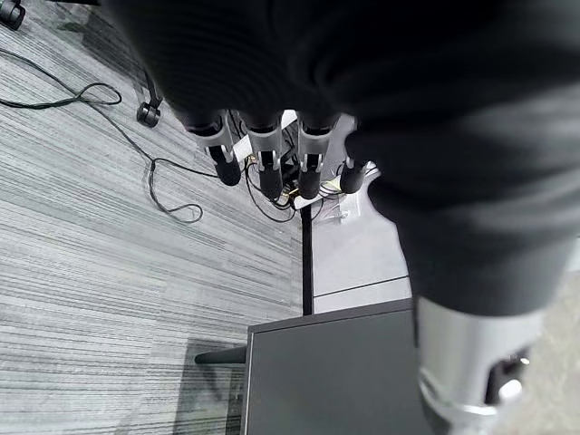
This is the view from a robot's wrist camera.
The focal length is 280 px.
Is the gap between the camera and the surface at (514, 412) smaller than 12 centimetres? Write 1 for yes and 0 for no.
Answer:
0
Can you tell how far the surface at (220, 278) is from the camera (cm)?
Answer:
Close to 76.0 centimetres.
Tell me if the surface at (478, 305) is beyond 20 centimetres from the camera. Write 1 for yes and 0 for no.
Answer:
0
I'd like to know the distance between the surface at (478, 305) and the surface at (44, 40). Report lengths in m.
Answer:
Somewhere around 0.900 metres.
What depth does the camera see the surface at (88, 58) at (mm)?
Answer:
It's roughly 659 millimetres from the lens.
